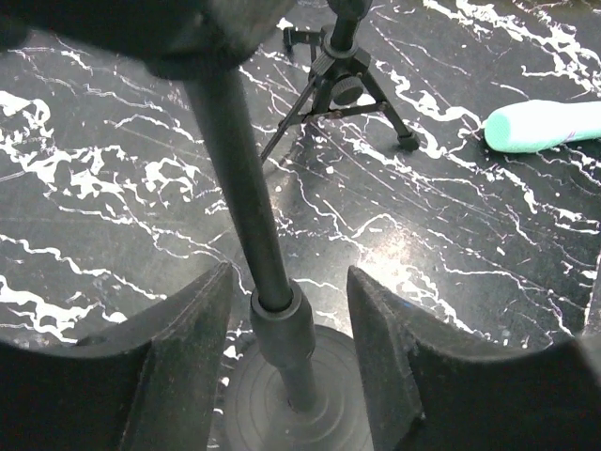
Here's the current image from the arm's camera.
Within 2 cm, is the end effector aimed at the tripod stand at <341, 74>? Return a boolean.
false
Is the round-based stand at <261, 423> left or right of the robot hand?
Hmm, left.
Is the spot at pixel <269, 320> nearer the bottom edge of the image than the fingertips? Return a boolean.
True.
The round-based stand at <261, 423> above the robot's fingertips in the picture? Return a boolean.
False.
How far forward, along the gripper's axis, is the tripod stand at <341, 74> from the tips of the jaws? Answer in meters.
Something like 0.153 m.
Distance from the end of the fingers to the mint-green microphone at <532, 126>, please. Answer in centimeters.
About 28.3 cm from the mint-green microphone at <532, 126>.
